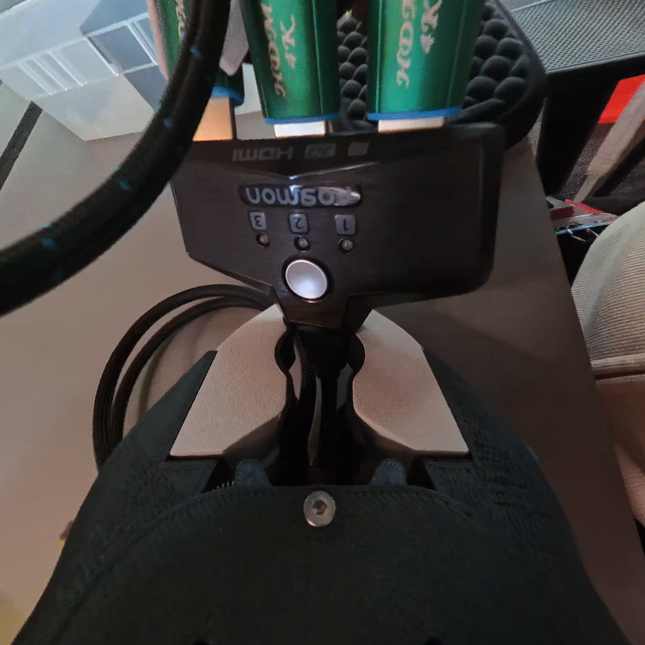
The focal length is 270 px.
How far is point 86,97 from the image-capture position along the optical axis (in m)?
0.258

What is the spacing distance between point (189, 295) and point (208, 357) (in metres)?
0.107

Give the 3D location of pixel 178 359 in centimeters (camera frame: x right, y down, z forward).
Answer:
(-9.6, 2.5, 18.1)

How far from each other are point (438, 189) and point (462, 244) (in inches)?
0.51

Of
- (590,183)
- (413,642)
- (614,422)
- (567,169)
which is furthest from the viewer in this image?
(567,169)

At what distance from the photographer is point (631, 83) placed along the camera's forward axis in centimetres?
76.3

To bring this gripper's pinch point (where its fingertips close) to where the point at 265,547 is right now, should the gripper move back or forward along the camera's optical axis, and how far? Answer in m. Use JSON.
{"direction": "back", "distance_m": 0.099}

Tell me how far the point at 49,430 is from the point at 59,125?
1.338 feet

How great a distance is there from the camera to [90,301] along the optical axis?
226 mm

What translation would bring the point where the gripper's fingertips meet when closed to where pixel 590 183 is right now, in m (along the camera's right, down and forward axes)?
(0.174, -0.080, 0.032)

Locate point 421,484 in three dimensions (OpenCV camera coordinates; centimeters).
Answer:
(2.3, 3.7, 6.2)

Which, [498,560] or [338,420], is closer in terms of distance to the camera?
[498,560]

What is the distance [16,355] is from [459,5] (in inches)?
13.71

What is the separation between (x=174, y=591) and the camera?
0.040 metres

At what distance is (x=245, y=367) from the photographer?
86 mm

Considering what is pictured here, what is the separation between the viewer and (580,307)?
17.6 cm

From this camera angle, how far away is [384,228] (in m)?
0.064

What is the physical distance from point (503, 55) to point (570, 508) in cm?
23.9

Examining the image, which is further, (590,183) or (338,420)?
(590,183)

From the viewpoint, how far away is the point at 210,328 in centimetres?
18.2

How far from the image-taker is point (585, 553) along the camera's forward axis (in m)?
0.100

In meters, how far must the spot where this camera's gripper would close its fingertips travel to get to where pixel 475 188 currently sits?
0.095

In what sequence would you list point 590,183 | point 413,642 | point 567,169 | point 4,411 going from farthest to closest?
point 567,169 → point 4,411 → point 590,183 → point 413,642

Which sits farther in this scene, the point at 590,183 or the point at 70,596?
the point at 590,183

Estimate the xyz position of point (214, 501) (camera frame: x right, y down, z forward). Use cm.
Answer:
(-2.0, 3.3, 5.0)

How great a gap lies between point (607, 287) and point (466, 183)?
0.163 m

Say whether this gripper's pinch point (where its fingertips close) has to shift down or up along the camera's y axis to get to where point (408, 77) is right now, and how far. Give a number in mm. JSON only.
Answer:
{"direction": "up", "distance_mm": 39}
